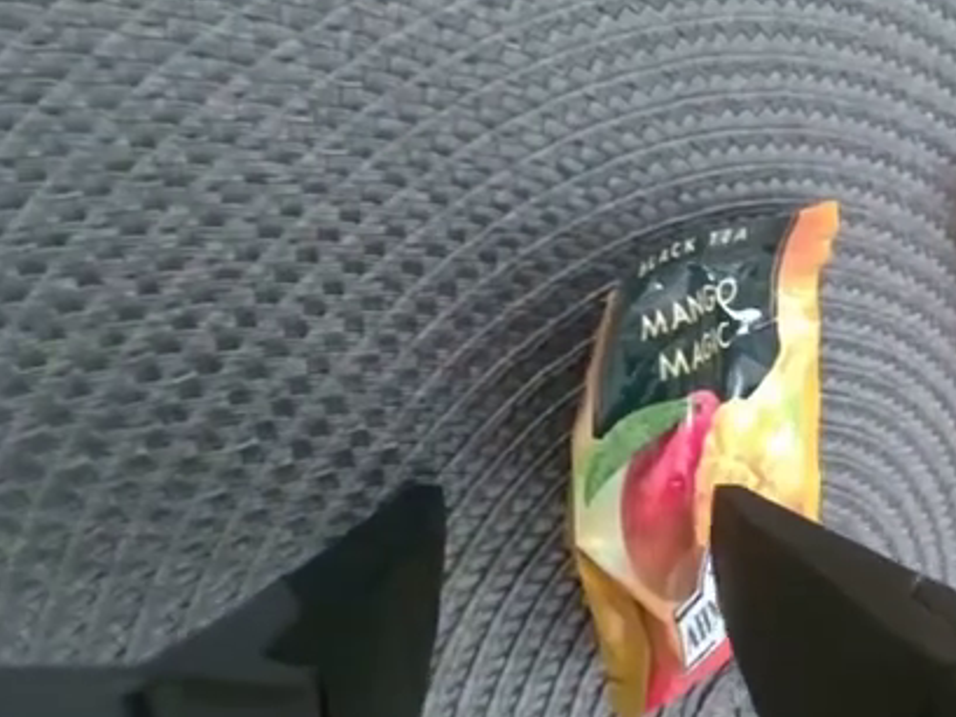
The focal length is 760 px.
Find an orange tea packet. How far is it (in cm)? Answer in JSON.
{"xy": [700, 412], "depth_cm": 9.8}
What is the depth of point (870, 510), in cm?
15.1
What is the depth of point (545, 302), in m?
0.109
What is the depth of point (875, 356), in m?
0.140
